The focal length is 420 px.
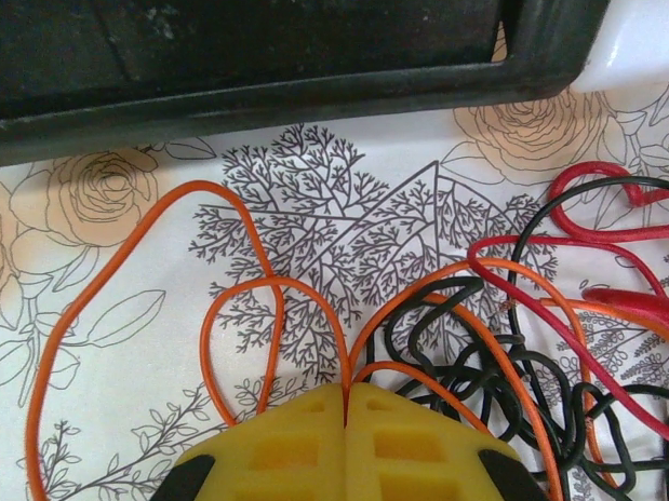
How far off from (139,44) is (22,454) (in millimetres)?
93

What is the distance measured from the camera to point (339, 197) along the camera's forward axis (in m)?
0.10

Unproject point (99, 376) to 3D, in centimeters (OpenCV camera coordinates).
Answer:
(-5.4, 2.9, 9.6)

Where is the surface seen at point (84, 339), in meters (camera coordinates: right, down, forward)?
(-0.058, 0.021, 0.097)

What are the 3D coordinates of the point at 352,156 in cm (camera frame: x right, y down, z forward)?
(0.4, -2.3, 10.1)

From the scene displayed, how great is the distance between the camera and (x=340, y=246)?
0.10 metres

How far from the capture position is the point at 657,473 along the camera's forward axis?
0.320ft

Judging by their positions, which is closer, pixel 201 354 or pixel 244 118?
pixel 244 118

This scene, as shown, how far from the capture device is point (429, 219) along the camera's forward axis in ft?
0.33

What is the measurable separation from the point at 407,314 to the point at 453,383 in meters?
0.02

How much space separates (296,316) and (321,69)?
0.178ft

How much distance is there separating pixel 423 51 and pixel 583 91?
0.03 metres

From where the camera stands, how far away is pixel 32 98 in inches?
2.65

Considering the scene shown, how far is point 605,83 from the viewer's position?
75 mm

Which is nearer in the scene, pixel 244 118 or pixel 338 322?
pixel 244 118

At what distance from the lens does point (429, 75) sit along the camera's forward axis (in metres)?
0.07

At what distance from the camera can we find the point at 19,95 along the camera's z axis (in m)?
0.07

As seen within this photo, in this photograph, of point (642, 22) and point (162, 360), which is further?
point (162, 360)

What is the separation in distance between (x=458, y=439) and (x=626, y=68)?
0.230 ft

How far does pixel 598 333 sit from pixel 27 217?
0.454ft

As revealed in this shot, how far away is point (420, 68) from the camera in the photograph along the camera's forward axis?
0.07 m
